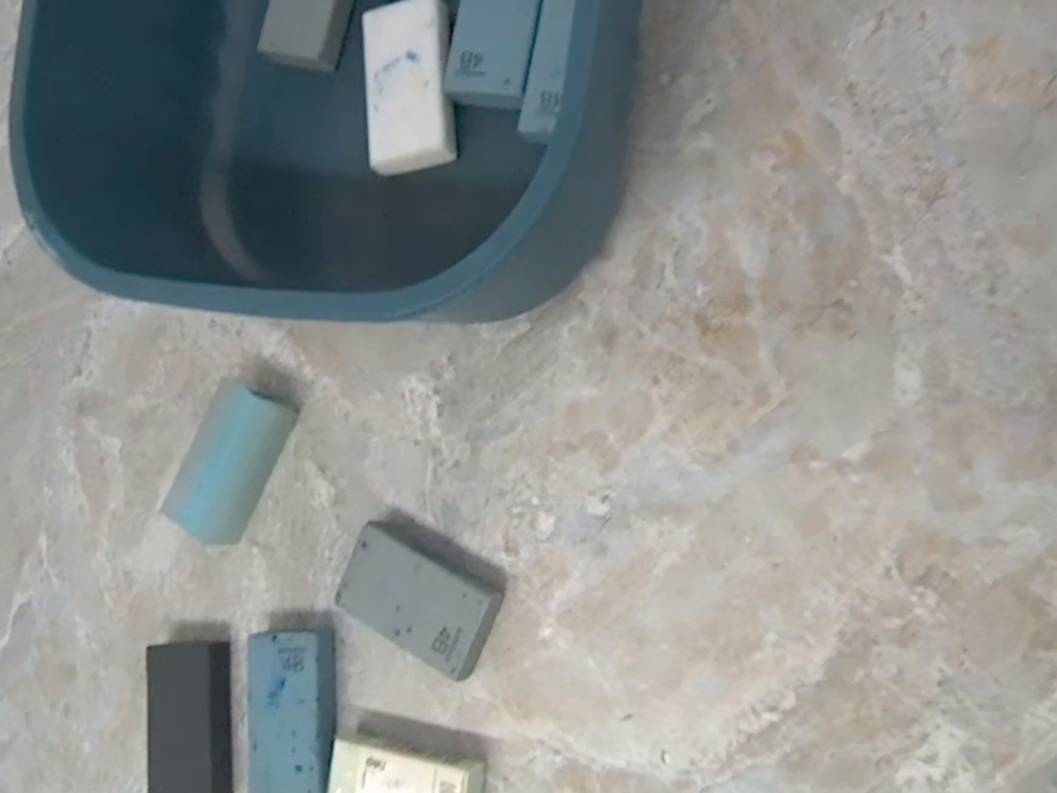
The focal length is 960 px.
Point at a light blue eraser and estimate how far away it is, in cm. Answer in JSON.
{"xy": [249, 421], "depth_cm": 28.6}
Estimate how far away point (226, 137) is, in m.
0.30
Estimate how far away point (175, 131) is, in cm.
29.3
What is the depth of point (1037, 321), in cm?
23.2
